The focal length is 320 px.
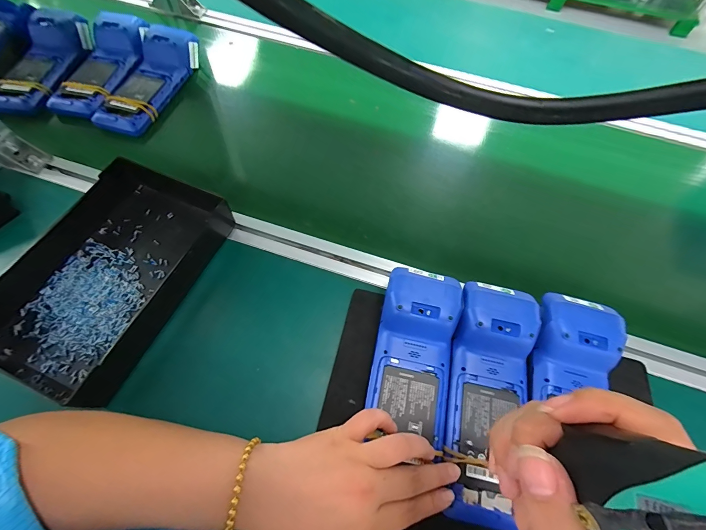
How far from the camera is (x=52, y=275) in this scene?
1.231ft

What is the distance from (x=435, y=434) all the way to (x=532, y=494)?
19.8cm

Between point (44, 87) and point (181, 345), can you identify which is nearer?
point (181, 345)

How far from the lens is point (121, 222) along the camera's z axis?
42.4 cm

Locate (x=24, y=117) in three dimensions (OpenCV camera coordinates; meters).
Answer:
(-0.519, -0.233, 0.509)

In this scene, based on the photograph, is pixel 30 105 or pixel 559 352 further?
pixel 30 105

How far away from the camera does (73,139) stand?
0.57 metres

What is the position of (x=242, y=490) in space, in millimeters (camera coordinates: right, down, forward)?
(-83, 169, 241)

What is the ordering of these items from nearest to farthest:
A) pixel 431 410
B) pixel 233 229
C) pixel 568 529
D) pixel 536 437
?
1. pixel 568 529
2. pixel 536 437
3. pixel 431 410
4. pixel 233 229

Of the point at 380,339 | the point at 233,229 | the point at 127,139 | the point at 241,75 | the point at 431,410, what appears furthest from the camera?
the point at 241,75

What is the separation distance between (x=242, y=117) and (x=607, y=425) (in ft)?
3.37

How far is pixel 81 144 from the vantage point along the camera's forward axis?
1.896ft

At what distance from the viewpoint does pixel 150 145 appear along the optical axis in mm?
537

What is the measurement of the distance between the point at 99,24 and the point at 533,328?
847 mm

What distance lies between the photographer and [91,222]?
1.317 ft

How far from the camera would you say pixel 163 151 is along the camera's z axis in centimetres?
58.9

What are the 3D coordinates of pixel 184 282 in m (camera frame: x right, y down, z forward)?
(-0.198, 0.021, 0.377)

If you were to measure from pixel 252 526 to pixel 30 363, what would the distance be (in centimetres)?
29.4

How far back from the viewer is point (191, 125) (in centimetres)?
64.4

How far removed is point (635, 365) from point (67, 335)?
2.115 ft

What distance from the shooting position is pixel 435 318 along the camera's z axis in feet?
1.10

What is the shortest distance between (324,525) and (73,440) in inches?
8.03

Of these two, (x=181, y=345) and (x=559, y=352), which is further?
(x=181, y=345)
